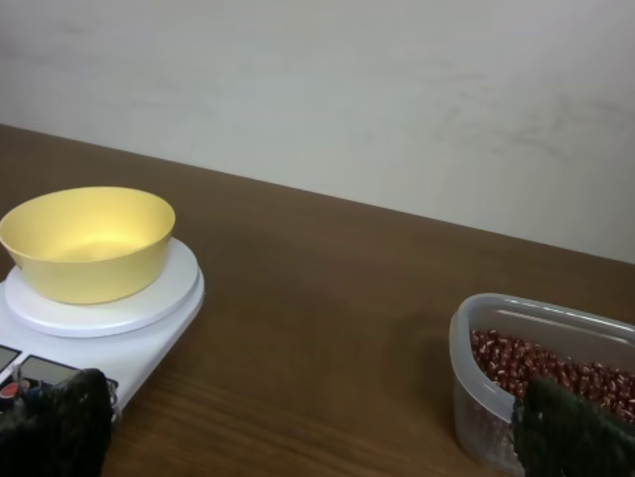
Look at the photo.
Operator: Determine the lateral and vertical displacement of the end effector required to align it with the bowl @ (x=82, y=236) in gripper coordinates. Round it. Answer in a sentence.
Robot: It's 21 cm left and 8 cm down in the gripper's frame.
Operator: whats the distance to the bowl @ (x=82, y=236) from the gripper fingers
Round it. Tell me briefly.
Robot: My estimate: 34 cm.
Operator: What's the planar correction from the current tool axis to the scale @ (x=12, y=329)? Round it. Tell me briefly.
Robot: Move 22 cm left and 11 cm down.
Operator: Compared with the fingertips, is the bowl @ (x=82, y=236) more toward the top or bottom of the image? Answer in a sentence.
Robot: The bowl @ (x=82, y=236) is nearer the top of the image than the fingertips.
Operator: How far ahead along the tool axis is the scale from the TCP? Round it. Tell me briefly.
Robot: 17 cm.
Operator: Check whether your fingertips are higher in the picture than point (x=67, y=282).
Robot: No.
